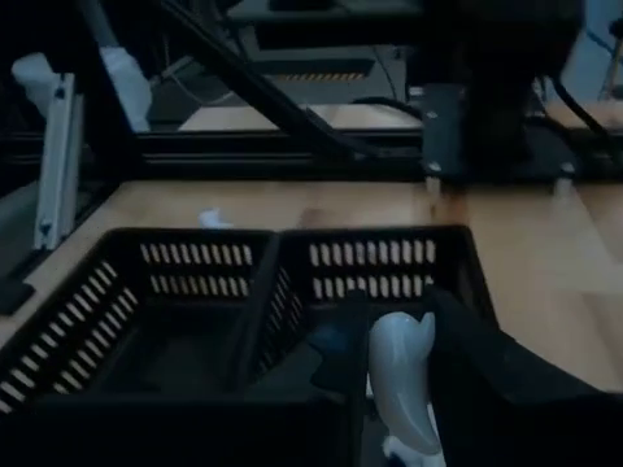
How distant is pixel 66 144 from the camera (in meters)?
0.375

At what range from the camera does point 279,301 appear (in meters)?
0.229

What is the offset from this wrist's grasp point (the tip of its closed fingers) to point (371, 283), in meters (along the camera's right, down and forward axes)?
(0.017, 0.012, 0.153)

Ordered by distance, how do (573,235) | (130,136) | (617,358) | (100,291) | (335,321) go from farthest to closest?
(130,136) > (573,235) > (100,291) > (617,358) > (335,321)

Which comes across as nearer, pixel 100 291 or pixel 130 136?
pixel 100 291

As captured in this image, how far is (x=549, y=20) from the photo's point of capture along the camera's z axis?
0.268m

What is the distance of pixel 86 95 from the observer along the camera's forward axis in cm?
38.6

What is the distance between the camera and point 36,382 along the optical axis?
0.218 meters

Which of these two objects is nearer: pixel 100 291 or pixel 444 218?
pixel 100 291

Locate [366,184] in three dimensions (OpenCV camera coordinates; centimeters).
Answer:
(5.0, -4.4, 38.2)

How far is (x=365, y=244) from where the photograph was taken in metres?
0.247

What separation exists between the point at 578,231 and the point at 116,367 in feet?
1.067

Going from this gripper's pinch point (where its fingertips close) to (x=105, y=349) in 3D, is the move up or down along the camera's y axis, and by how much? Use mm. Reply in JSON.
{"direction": "down", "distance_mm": 49}

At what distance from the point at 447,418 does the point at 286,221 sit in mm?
278

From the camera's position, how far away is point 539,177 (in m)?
0.321

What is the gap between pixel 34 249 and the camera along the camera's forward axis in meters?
0.361

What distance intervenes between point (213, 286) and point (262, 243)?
0.051m

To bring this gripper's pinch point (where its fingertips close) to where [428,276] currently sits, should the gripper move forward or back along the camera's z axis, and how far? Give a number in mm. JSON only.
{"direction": "forward", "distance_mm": 144}

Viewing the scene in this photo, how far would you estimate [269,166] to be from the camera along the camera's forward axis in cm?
39.9

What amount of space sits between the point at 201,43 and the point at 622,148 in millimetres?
367

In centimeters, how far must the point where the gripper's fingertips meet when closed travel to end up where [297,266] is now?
15.0

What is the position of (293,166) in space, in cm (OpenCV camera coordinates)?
(-1.5, -6.1, 39.3)

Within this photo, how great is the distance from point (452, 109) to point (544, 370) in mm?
375

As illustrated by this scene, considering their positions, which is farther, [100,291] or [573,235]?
[573,235]

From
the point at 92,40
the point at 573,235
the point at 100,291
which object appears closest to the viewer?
the point at 100,291

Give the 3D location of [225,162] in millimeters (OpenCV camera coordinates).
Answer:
(-80, -67, 410)

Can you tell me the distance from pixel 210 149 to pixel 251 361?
293mm
